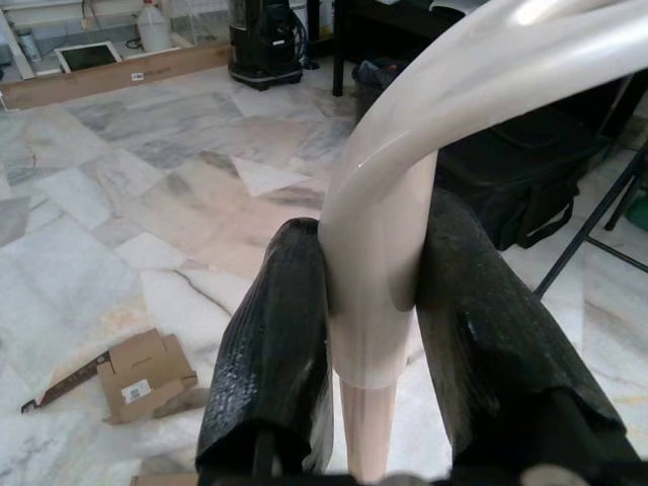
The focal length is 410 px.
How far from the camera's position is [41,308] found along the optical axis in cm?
93.1

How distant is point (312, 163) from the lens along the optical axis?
4.555ft

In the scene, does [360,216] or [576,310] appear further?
[576,310]

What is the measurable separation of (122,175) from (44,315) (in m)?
0.541

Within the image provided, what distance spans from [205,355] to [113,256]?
1.329 ft

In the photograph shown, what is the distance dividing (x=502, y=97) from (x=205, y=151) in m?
1.441

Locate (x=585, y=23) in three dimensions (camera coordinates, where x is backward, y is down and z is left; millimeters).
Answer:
(-79, -42, -50)

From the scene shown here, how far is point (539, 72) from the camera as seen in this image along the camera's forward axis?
0.268 feet

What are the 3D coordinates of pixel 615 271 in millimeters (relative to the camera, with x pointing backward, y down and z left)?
(-1093, 89, -780)

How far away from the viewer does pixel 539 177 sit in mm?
968

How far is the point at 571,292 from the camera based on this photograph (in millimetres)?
1030

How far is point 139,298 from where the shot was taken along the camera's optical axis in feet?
3.147

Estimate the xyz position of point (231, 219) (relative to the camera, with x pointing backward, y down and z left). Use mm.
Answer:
(-1169, -56, 269)

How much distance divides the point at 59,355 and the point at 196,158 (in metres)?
0.760

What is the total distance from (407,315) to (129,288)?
1017mm

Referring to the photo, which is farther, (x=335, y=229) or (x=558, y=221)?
(x=558, y=221)

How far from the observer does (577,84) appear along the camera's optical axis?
0.276ft

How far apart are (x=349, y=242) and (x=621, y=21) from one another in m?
0.066

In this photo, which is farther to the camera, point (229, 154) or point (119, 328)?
point (229, 154)

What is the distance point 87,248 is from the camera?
1.069m

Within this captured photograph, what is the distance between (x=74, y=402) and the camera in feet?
2.568

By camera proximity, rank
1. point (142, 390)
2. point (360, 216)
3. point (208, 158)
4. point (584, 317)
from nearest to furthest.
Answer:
1. point (360, 216)
2. point (142, 390)
3. point (584, 317)
4. point (208, 158)

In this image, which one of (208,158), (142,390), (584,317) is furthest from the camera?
(208,158)
